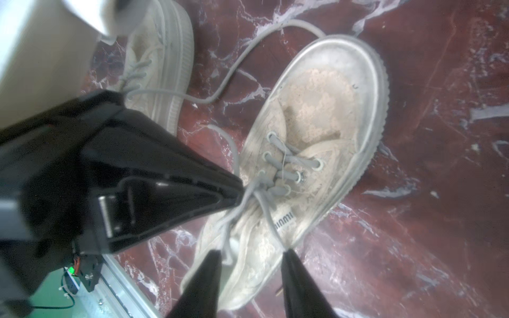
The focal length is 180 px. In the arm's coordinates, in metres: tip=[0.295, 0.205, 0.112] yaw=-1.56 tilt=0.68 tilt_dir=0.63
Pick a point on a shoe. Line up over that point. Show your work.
Shoe: pixel (159, 50)
Spot straight below the gripper: (276, 232)
Error right in the image: about -0.148 m
Error up in the image: about 0.181 m
Image right, in the arm's axes = (cos(yaw), sin(yaw)) = (cos(-1.56), sin(-1.56)) = (0.011, -1.000)
Image up, in the arm's axes = (-sin(yaw), cos(yaw)) = (1.000, 0.011)
Move = error right * image right + error up * image up = -0.148 * (0.011, -1.000) + 0.181 * (1.000, 0.011) = (0.179, 0.150) m
Goal = tip + move = (0.295, 0.205) + (0.179, 0.150) = (0.474, 0.355) m
Distance to move = sqrt(0.179^2 + 0.150^2) = 0.234 m
Already lined up (within 0.02 m)? 0.234 >= 0.02, so no
